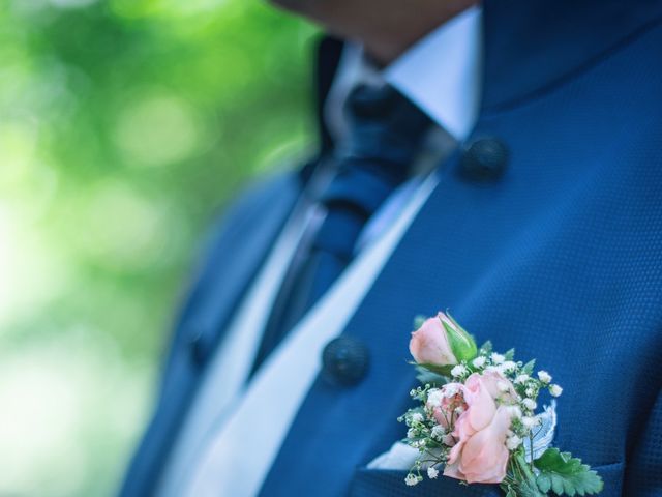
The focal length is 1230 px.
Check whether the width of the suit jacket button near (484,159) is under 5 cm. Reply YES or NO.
YES
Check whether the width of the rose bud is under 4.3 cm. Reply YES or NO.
YES
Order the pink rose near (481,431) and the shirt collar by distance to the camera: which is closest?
The closer one is the pink rose.
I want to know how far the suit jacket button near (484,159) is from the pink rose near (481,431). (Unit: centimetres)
roughly 19.5 cm
